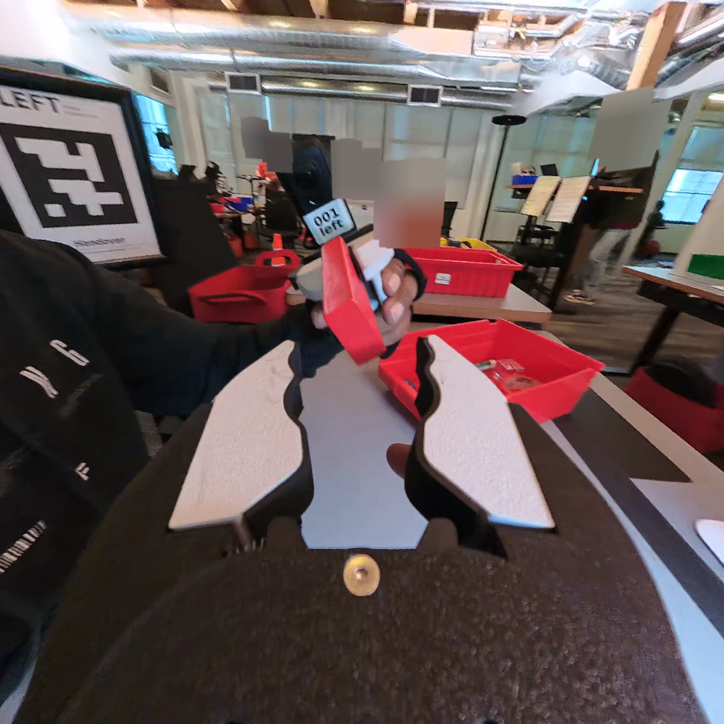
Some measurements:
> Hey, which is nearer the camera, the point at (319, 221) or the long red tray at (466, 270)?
the point at (319, 221)
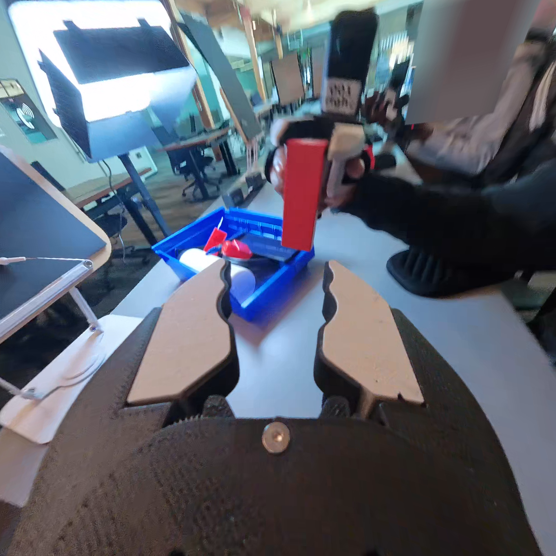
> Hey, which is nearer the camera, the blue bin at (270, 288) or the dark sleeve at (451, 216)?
the dark sleeve
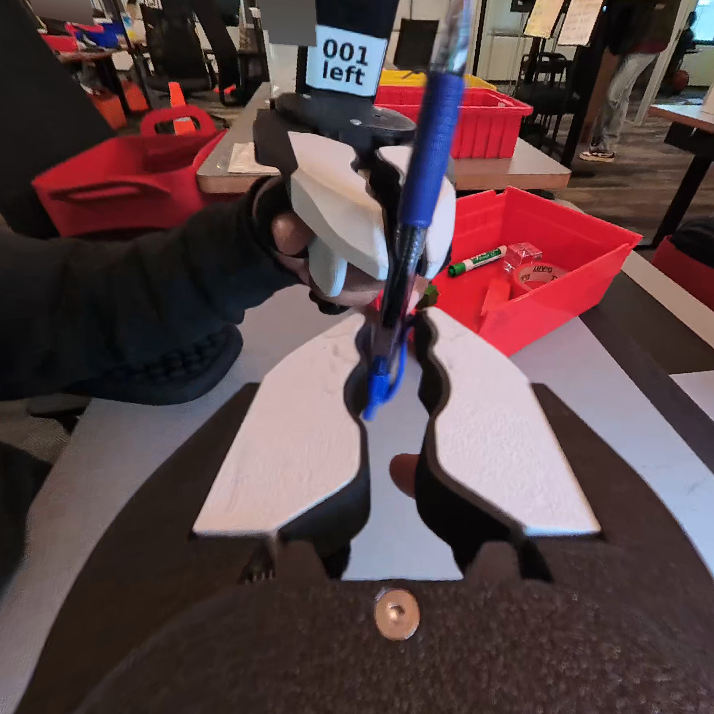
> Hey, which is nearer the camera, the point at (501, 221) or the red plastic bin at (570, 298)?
the red plastic bin at (570, 298)
